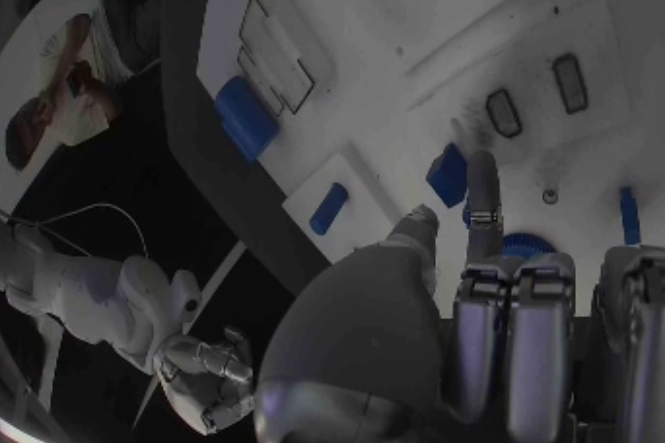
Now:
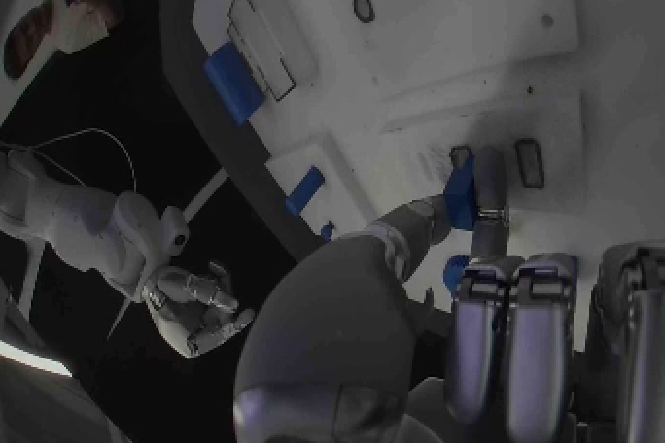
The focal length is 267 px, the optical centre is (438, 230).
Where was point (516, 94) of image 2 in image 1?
[543, 19]
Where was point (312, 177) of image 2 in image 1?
[334, 195]
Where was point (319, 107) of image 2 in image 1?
[338, 114]
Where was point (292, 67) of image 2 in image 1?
[309, 66]
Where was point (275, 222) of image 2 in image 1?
[295, 282]
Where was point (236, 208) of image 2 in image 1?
[254, 284]
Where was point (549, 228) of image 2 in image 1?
[597, 161]
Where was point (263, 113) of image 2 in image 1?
[276, 148]
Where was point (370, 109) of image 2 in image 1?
[394, 93]
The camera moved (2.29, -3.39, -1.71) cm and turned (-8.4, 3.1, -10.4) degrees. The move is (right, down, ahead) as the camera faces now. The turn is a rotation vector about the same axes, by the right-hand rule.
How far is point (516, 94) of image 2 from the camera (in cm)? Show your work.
Match in image 1: (543, 19)
Lens distortion: too large to triangulate
Depth ≈ 11.1 cm
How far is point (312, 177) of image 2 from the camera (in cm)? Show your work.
Match in image 1: (334, 195)
Lens distortion: too large to triangulate
Depth ≈ 21.7 cm
